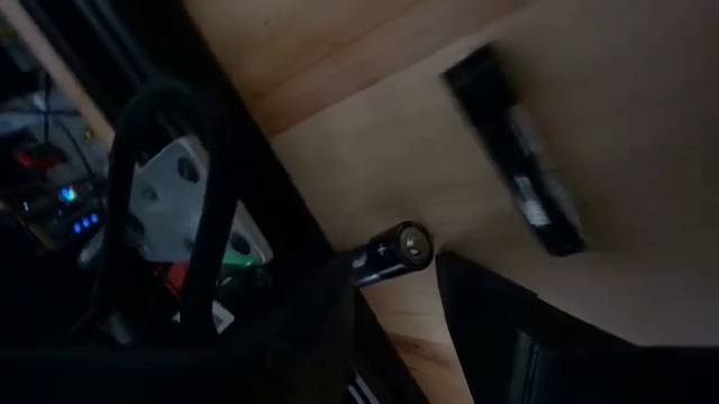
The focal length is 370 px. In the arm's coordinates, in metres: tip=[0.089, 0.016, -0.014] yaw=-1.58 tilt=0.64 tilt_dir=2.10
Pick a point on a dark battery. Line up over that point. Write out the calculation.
Dark battery: at (387, 251)
Where the gripper would land: (395, 268)
Error right in the picture: about -0.001 m
Error up in the picture: about 0.010 m
Picture right, in the arm's axes = (cos(yaw), sin(yaw)) = (cos(-1.58), sin(-1.58)) = (-0.009, -1.000)
Picture up, in the arm's axes = (-sin(yaw), cos(yaw)) = (1.000, -0.009)
Move = error right * picture right + error up * picture up = -0.001 * (-0.009, -1.000) + 0.010 * (1.000, -0.009) = (0.010, 0.001) m
Target = tip + move = (0.089, 0.016) + (0.010, 0.001) = (0.099, 0.017) m
Distance to move = sqrt(0.010^2 + 0.001^2) = 0.010 m
Lined up before the move (within 0.02 m)? 0.010 < 0.02, so yes
